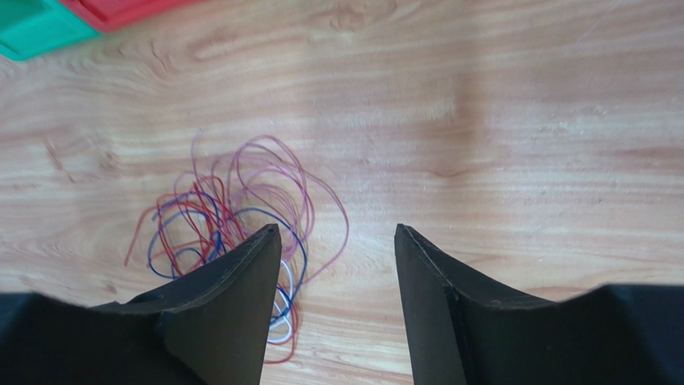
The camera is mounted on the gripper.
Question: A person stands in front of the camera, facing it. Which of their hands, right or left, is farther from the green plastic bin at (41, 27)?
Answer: left

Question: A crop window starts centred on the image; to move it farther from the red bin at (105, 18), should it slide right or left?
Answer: right

